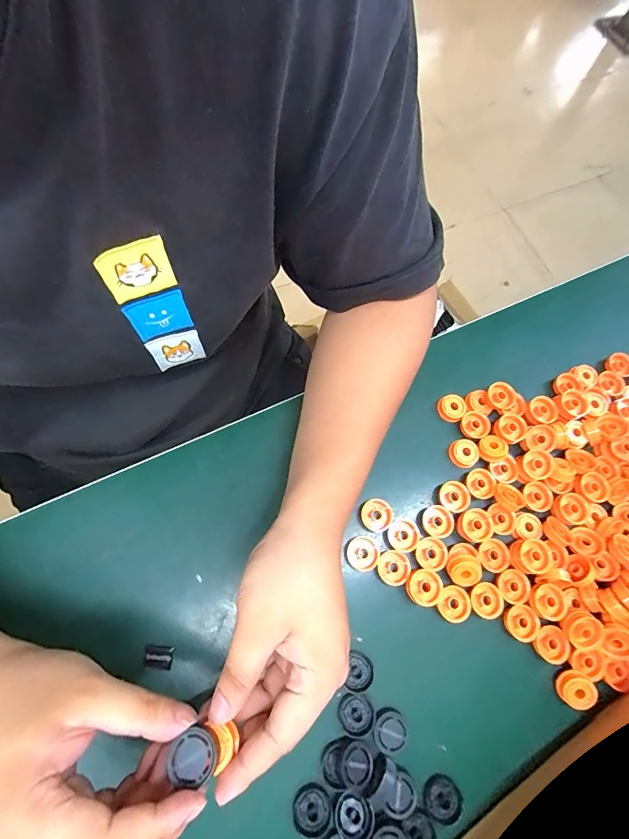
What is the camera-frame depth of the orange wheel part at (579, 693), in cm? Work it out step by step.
Edges: (557, 676), (595, 705)
Actual span across the line of sight ≈ 3.5 cm
Apparent span = √((595 - 557)² + (705 - 676)²) = 48 px
Focal length ≈ 390 px
Distance = focal length · actual span / apparent span = 390 · 3.5 / 48 = 28.4 cm
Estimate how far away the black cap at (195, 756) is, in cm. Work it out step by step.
Edges: (195, 723), (195, 790)
Actual span across the line of sight ≈ 3.4 cm
Apparent span = 790 - 723 = 67 px
Distance = focal length · actual span / apparent span = 390 · 3.4 / 67 = 19.8 cm
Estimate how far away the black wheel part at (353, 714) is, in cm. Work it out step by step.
Edges: (355, 693), (355, 736)
Actual span across the line of sight ≈ 3.1 cm
Apparent span = 736 - 693 = 43 px
Distance = focal length · actual span / apparent span = 390 · 3.1 / 43 = 28.1 cm
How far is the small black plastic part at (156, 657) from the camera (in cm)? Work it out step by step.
Edges: (143, 657), (173, 657)
Actual span across the line of sight ≈ 2.2 cm
Apparent span = 173 - 143 = 30 px
Distance = focal length · actual span / apparent span = 390 · 2.2 / 30 = 28.6 cm
